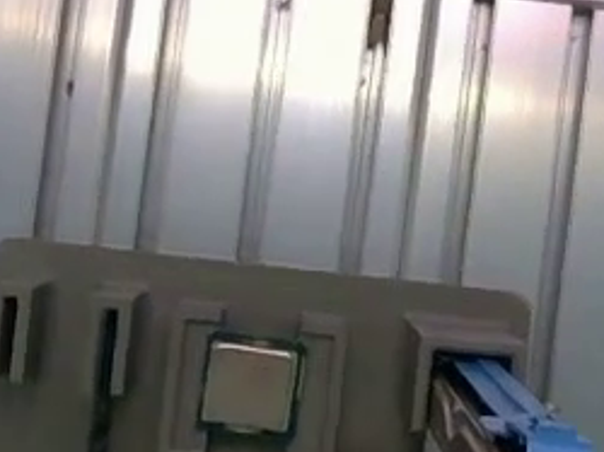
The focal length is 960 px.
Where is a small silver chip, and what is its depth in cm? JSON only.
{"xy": [252, 378], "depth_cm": 35.2}
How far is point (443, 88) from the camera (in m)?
0.38
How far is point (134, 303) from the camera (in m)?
0.35
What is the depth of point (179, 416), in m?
0.35
